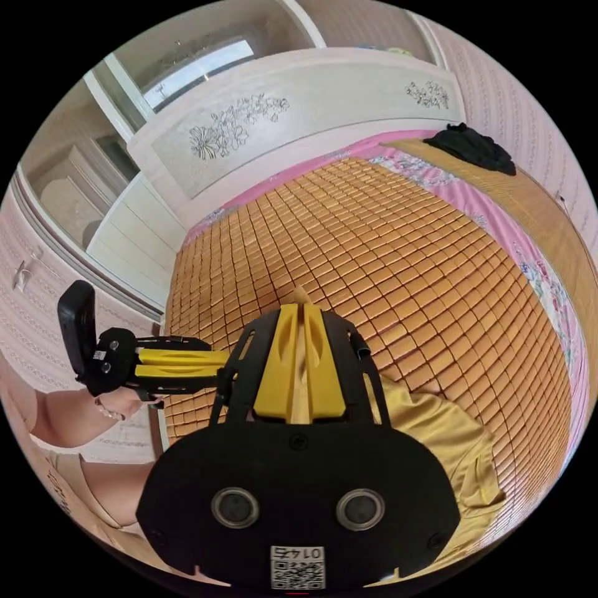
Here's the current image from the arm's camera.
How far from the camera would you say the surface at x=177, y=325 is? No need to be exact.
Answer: 0.36 m
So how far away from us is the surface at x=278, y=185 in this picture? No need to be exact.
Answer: 0.51 m
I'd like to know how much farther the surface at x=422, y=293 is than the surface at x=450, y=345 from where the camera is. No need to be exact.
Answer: 0.04 m
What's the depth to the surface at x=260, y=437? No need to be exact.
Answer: 0.04 m
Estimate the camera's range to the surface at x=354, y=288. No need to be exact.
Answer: 0.26 m
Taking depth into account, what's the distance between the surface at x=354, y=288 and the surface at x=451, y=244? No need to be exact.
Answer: 0.21 m
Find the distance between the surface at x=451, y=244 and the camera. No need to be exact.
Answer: 0.23 m
